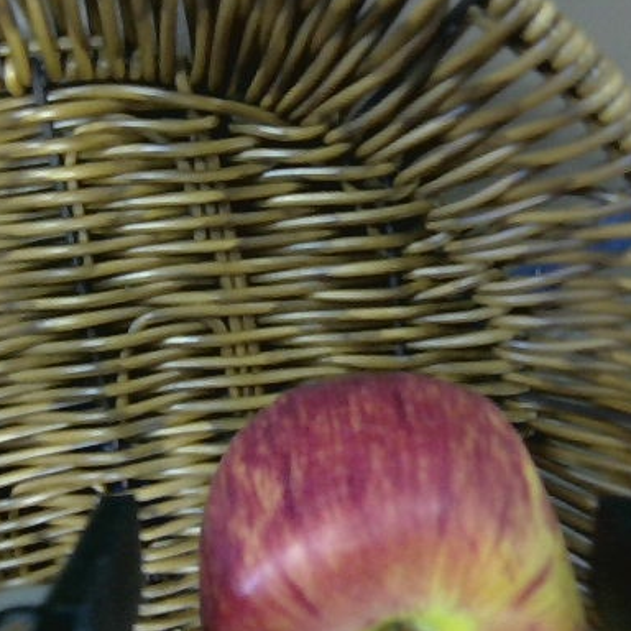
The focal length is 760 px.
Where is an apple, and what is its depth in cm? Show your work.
Pixel: (383, 531)
Endpoints: (204, 518), (556, 518)
Apparent size = 556 - 204 = 352 px
Actual size ≈ 5.4 cm
Depth = focal length * actual size / apparent size = 760 * 5.4 / 352 = 11.7 cm
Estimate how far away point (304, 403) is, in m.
0.13
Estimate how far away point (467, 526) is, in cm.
10.7
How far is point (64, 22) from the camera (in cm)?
14.4
